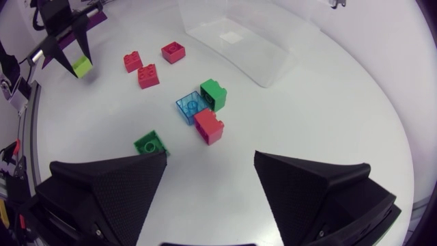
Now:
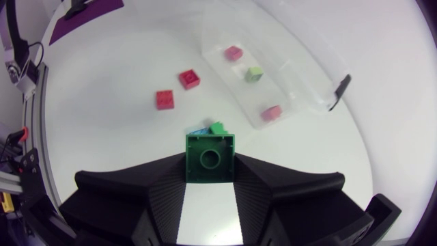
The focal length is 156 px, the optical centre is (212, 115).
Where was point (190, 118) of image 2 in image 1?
[178, 89]
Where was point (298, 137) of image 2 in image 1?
[316, 92]
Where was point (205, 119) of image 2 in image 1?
[196, 87]
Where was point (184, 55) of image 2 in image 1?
[167, 37]
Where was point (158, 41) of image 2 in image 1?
[140, 33]
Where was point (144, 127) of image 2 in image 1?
[127, 109]
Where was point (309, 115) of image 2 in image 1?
[320, 69]
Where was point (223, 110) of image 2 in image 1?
[218, 74]
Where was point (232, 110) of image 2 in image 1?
[228, 73]
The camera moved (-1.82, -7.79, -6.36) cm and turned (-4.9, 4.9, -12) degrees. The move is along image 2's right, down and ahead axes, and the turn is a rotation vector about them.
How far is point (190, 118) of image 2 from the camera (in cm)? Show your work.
Match in image 1: (178, 89)
Lens distortion: small
Without the rotation = (178, 89) rotated by (4.9, -4.9, 12) degrees = (171, 66)
Shift in y = 66 - 118 = -52 px
Pixels from centre = 66 - 115 = -49 px
Depth = (focal length × move down - pixels from centre × move ahead) / shift = (156 × (-7.79) - (-49) × (-6.36)) / (-52) = (-1215.24 - 311.64) / (-52) = -1526.88 / (-52) = 29.4 cm
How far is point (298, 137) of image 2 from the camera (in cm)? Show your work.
Match in image 1: (316, 92)
Lens distortion: too large to triangulate
Depth by eye ≈ 32.3 cm
